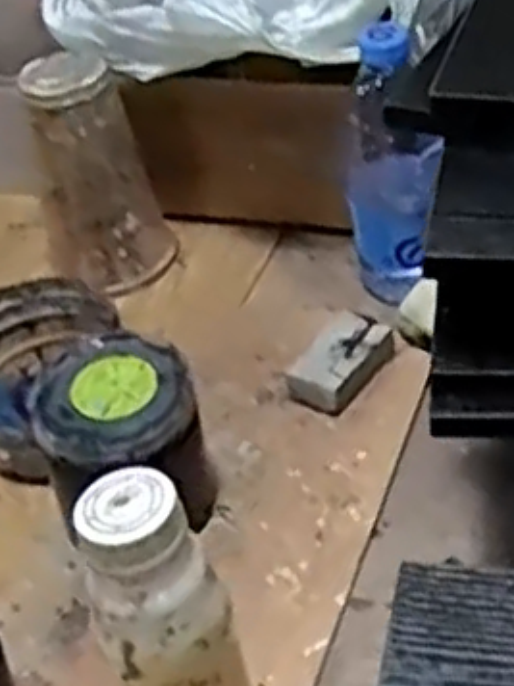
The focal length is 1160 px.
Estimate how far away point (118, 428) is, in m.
0.597
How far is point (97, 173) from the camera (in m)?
0.792
